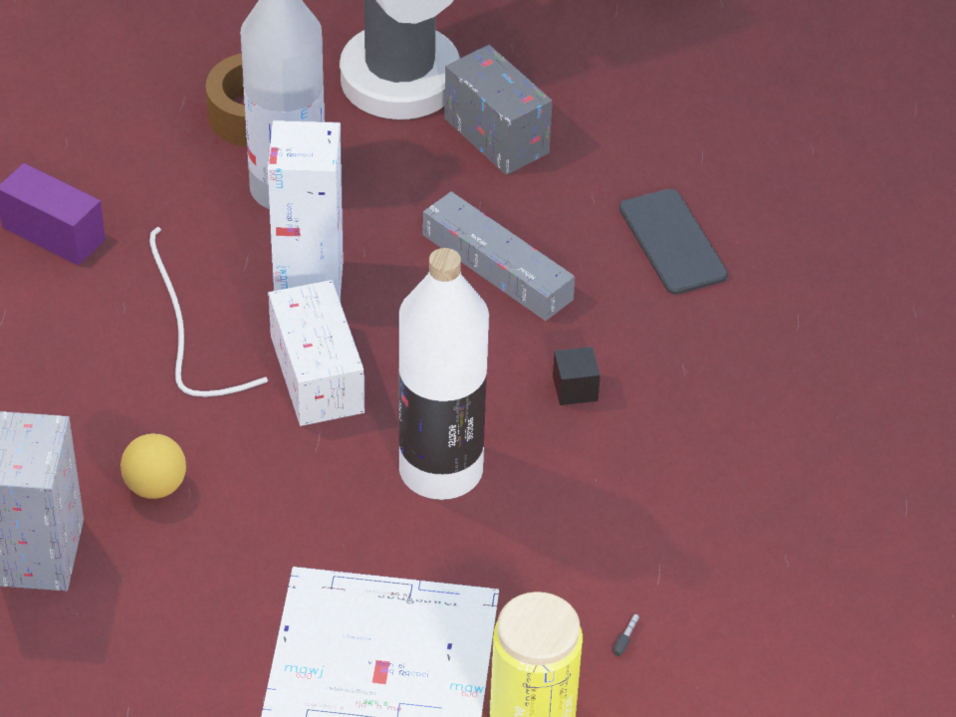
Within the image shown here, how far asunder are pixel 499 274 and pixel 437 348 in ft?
1.225

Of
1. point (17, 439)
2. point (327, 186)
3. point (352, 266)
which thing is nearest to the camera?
point (17, 439)

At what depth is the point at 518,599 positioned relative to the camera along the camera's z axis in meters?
2.429

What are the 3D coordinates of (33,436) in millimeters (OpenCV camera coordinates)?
(-432, 76, 2536)

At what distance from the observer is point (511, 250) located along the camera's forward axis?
2.893 meters

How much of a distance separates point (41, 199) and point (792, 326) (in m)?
0.843

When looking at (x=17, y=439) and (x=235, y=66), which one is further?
(x=235, y=66)

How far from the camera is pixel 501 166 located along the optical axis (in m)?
3.029

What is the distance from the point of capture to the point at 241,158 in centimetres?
303.8

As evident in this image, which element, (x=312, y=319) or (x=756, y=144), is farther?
(x=756, y=144)

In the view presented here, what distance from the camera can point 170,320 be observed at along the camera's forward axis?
2.865 metres

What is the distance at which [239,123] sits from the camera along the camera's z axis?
3026 mm

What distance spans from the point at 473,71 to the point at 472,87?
1.08 inches

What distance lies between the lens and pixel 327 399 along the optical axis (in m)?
2.747

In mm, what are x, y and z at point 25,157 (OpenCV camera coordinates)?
(-526, -233, 3031)

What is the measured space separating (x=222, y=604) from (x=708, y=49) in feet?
3.302

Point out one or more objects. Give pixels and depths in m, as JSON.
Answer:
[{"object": "block", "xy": [51, 214], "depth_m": 2.880}, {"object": "cube", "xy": [576, 375], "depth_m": 2.767}]

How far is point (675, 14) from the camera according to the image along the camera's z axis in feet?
10.593
